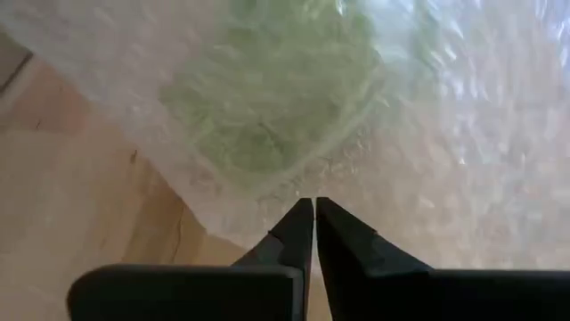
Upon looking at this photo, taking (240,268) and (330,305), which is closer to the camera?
(240,268)

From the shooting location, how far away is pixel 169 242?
15.6 cm

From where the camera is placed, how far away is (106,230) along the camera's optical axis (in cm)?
15.6

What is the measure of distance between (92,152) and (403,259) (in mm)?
189

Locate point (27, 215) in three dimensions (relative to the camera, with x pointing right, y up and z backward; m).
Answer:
(-0.144, -0.029, -0.157)

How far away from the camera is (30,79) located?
0.198 m

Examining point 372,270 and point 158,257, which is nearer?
point 372,270

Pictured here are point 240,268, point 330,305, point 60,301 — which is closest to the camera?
point 240,268

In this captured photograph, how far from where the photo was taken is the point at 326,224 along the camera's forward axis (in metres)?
0.083

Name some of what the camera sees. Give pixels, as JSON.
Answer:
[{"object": "green mug", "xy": [266, 98]}, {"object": "bubble wrap", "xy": [311, 193]}]

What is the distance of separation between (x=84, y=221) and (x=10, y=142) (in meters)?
0.077

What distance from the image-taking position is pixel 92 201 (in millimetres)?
164

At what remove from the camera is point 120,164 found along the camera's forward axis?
175 mm

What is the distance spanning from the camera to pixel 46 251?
150 millimetres

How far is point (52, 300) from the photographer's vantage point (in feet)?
0.459

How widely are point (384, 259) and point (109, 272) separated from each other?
0.050 m

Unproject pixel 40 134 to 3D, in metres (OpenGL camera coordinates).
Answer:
(-0.157, 0.018, -0.181)

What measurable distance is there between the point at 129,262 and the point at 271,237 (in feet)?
0.377
